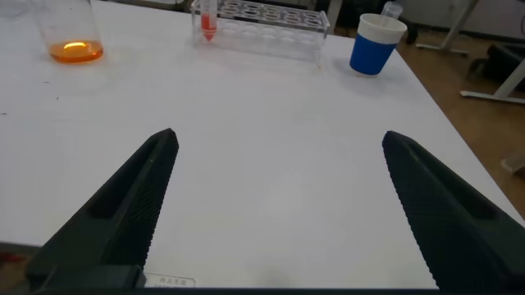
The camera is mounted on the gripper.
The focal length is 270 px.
Query: I'd like to know the width of the cup at (381, 29). Measure in mm. Reply in plain English.
Result: About 64 millimeters across.
Query: Depth of the cup at (381, 29) from the viewer? Measure in mm. Reply in plain English.
Result: Looks like 420 millimeters.
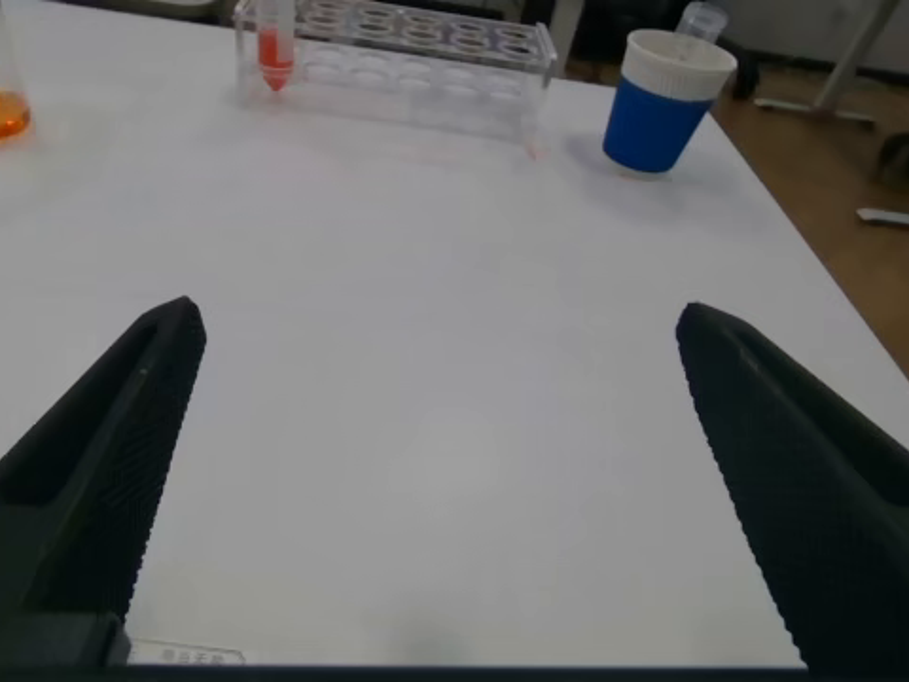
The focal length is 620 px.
Query: Depth of the cup at (678, 69) from the viewer? Measure in mm. Reply in plain English.
Result: Looks like 417 millimeters.
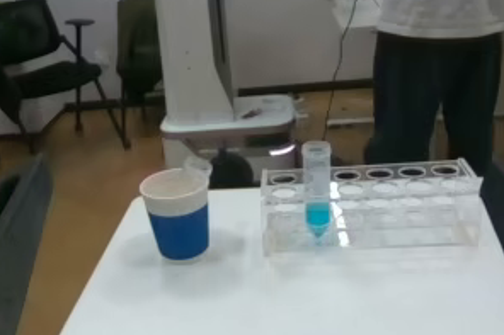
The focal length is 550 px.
Query: Depth of the cup at (174, 189) from the viewer? Measure in mm. Reply in plain English.
Result: Looks like 634 millimeters.
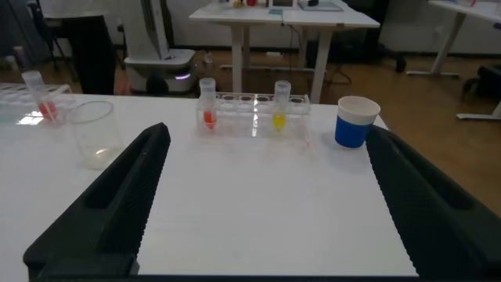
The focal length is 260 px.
Query: Depth of the cup at (361, 117) from the viewer? Measure in mm. Reply in plain English.
Result: Looks like 468 millimeters.
